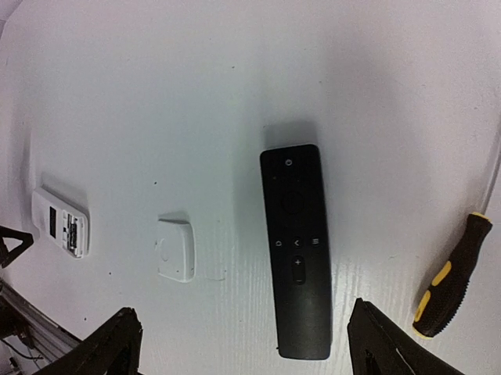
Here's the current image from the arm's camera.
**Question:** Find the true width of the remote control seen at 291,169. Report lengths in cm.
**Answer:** About 3.8 centimetres

